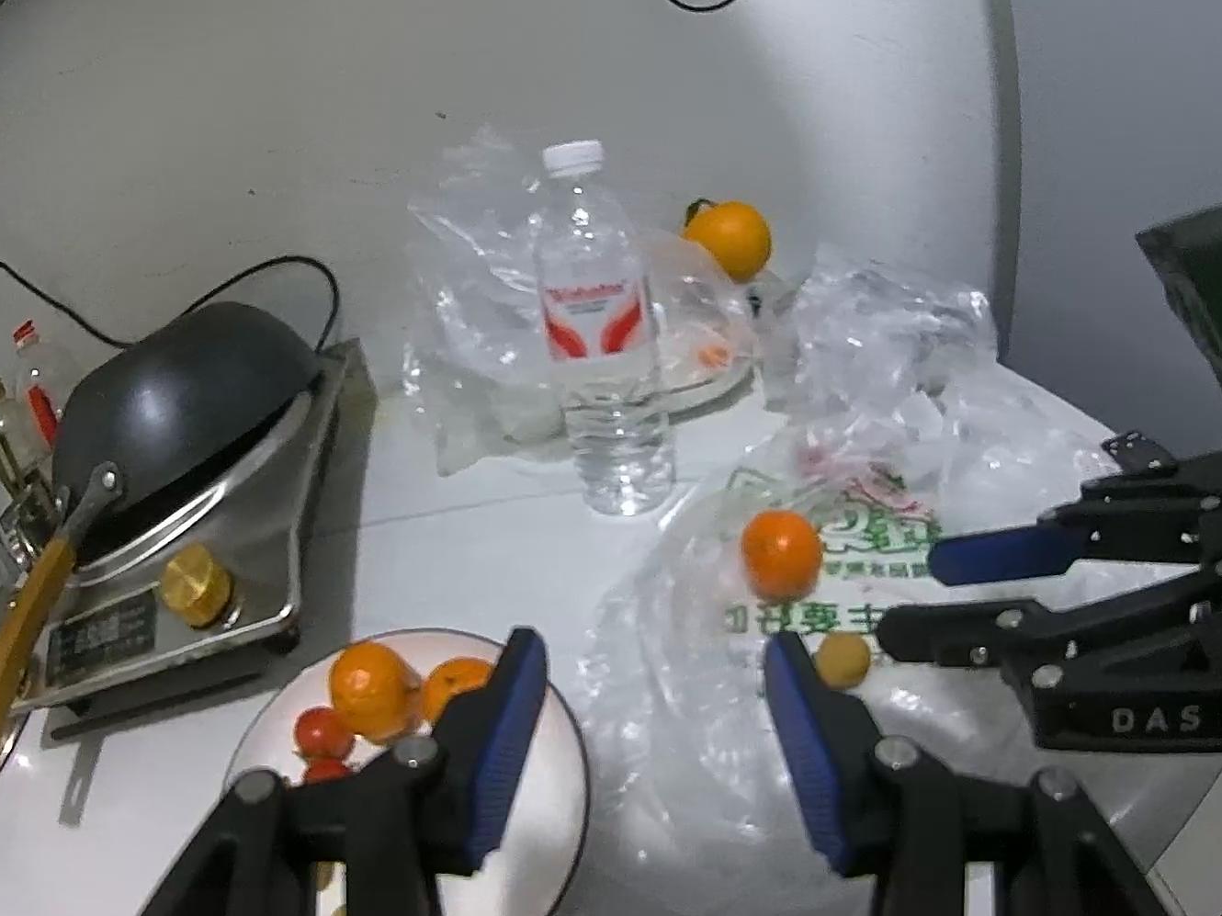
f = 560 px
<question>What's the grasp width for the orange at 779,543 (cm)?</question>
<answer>3.9 cm</answer>
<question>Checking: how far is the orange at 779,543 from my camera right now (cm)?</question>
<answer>26.8 cm</answer>
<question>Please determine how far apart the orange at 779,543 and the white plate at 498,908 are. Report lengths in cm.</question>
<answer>20.5 cm</answer>
